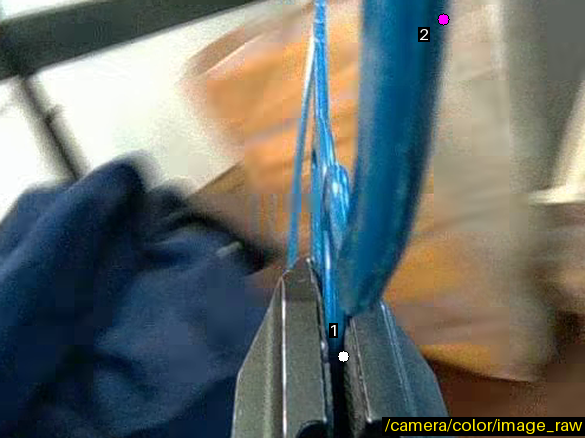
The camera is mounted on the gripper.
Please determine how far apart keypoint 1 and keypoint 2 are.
~5.2 cm
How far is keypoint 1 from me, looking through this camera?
~7.8 cm
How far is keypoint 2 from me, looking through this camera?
~6.4 cm
